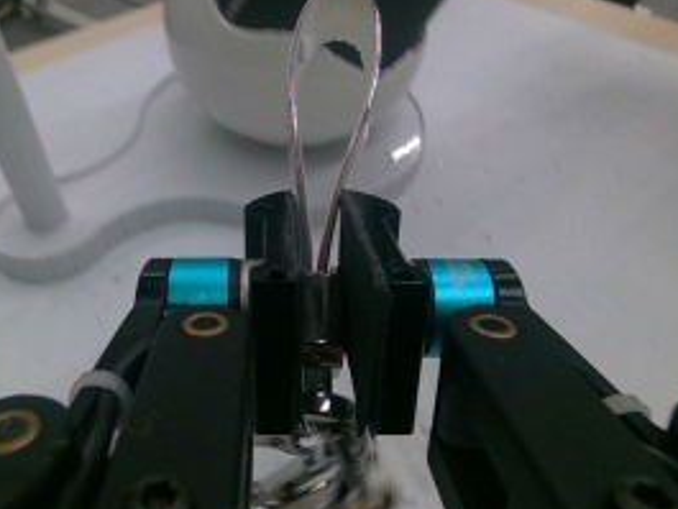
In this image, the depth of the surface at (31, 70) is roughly 0.37 m.
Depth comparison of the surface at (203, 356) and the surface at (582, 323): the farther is the surface at (582, 323).
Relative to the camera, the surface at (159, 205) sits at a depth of 0.27 m.
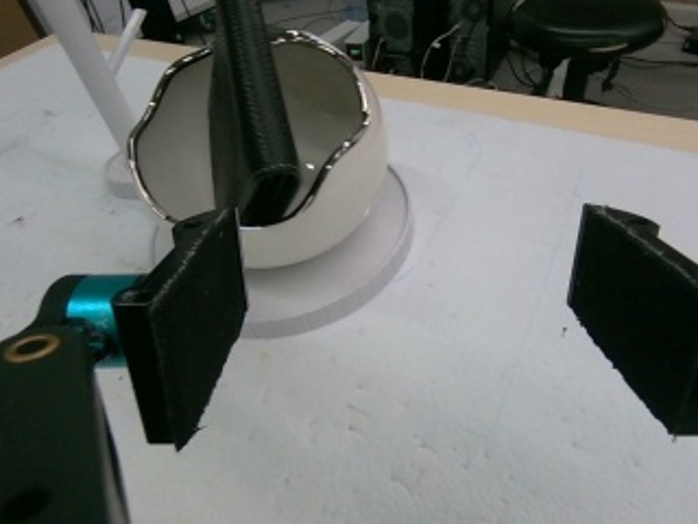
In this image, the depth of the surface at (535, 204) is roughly 0.30 m.
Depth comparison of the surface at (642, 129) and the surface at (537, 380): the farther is the surface at (642, 129).
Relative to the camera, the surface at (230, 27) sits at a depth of 0.18 m.
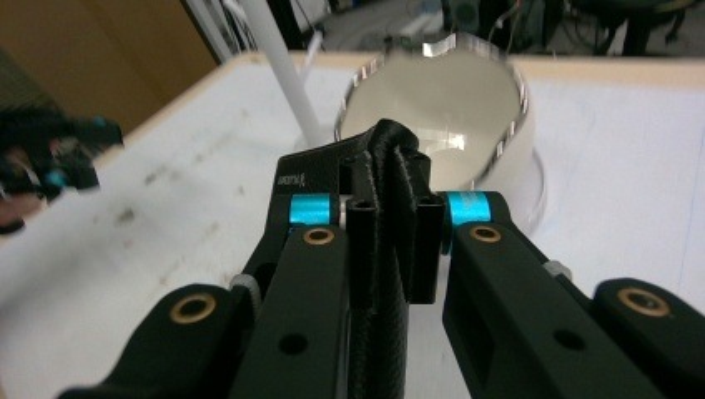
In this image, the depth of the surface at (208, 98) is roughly 0.61 m.
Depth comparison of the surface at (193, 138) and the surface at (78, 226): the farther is the surface at (193, 138).
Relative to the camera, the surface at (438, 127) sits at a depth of 0.28 m.
